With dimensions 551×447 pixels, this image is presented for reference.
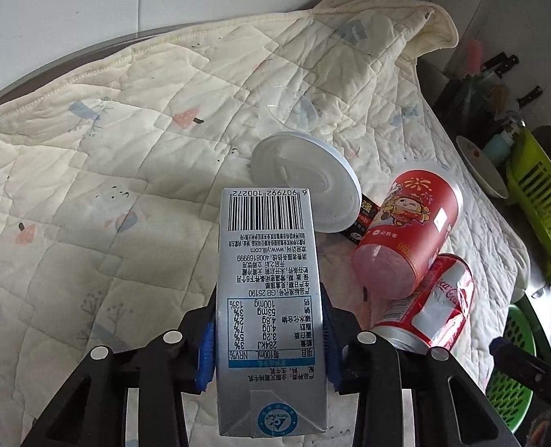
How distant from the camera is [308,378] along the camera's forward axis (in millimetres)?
80

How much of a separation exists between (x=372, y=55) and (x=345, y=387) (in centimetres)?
36.2

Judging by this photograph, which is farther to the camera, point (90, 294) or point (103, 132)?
point (103, 132)

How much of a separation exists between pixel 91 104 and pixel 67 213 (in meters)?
0.10

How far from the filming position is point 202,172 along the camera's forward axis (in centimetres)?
23.4

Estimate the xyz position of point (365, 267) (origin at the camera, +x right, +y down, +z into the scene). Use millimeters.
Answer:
(68, 33, 180)

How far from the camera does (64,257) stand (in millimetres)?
154

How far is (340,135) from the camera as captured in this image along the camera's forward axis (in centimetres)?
32.6

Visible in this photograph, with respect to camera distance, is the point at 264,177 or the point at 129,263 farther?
the point at 264,177

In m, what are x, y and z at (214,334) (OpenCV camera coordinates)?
(-0.023, 0.042, 0.087)

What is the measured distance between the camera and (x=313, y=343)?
0.285 feet

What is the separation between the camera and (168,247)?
18.7cm

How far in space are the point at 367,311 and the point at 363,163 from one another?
0.19 m

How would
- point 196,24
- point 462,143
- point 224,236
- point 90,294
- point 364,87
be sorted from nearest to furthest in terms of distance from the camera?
point 224,236 < point 90,294 < point 196,24 < point 364,87 < point 462,143

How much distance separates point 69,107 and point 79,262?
0.13 metres

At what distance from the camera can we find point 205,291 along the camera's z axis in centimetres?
17.7

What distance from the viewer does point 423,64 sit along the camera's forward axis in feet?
1.57
